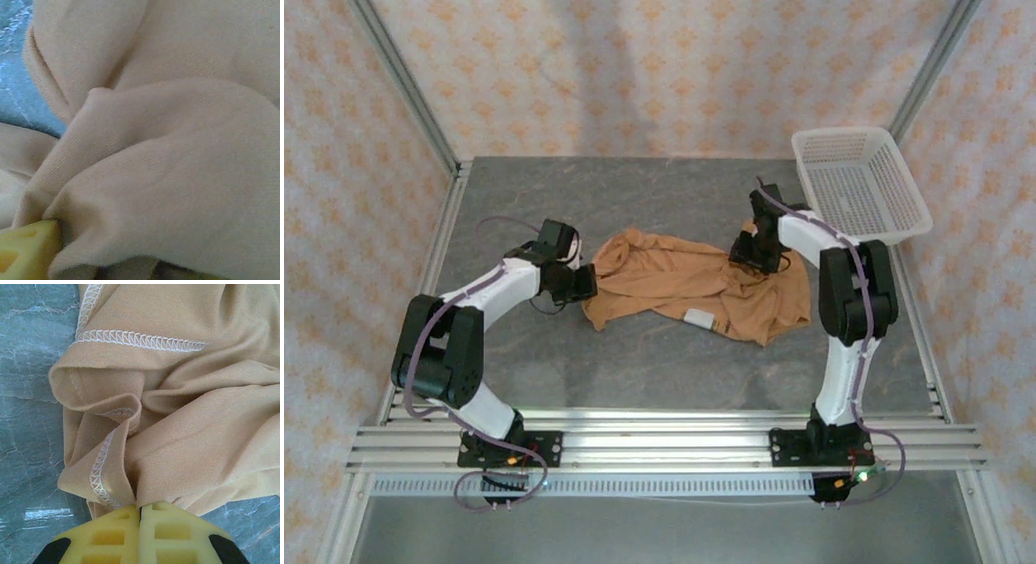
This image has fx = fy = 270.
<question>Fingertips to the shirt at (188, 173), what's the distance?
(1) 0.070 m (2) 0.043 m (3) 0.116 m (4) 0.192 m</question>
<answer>2</answer>
